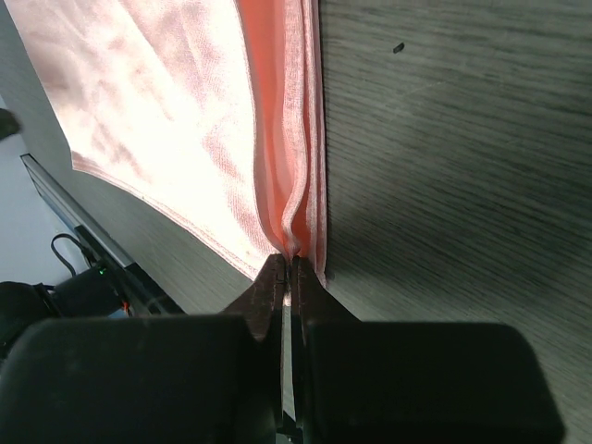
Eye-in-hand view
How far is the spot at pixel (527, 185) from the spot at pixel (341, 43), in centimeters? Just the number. 5.8
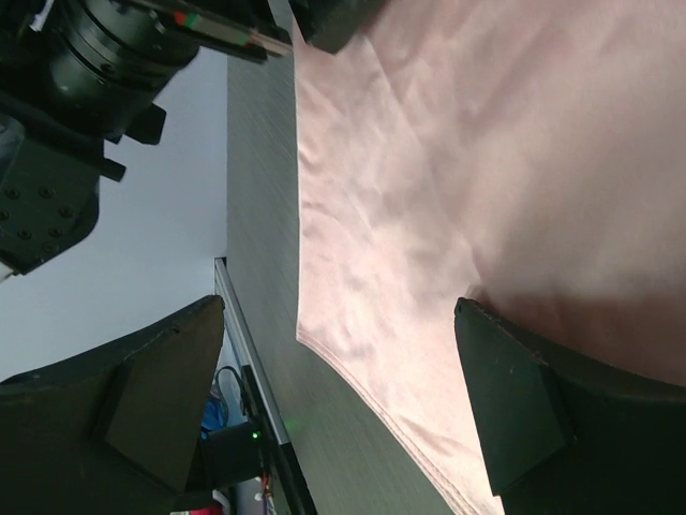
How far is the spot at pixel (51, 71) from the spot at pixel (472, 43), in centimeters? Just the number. 18.7
